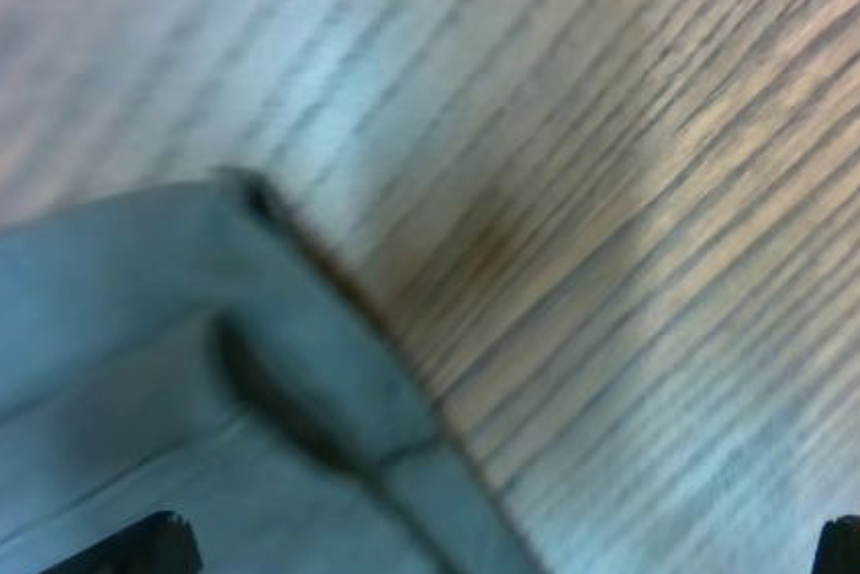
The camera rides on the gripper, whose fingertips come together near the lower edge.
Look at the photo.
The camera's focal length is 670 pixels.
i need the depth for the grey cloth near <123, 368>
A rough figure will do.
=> about 15 cm
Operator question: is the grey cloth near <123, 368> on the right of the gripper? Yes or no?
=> no
